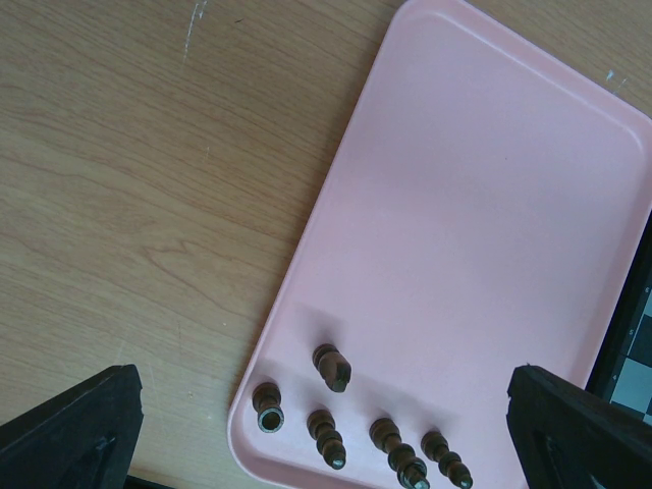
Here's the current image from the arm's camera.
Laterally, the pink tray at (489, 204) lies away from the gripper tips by 108 mm right.
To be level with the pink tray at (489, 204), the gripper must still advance 177 mm.
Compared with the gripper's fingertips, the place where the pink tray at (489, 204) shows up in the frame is higher.
